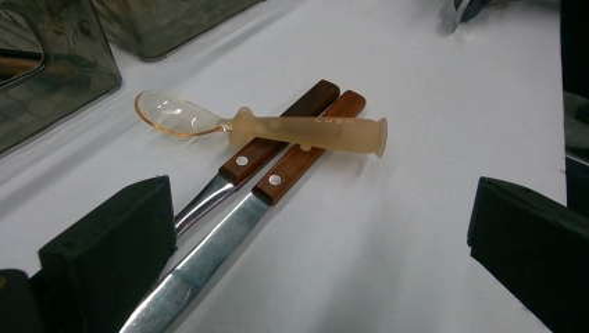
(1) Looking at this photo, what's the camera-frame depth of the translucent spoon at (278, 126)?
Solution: About 15.4 cm.
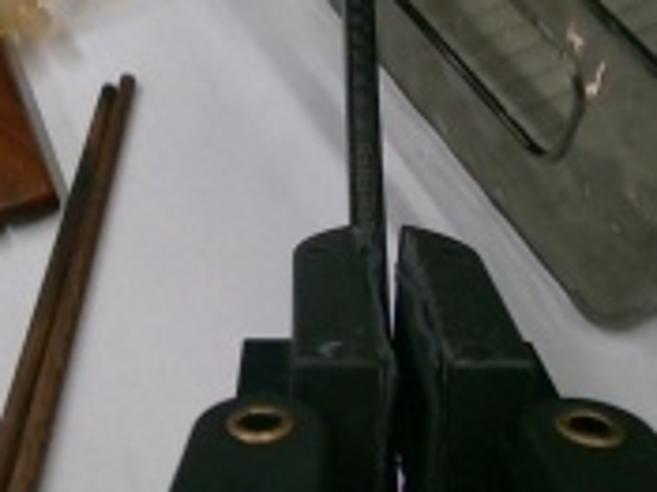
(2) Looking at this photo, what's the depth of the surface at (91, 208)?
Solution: About 21.5 cm.
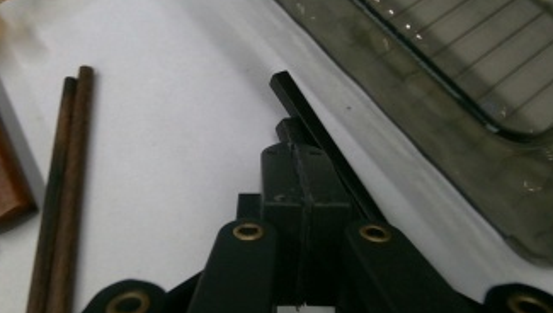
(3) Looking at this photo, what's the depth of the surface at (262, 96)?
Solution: About 12.2 cm.
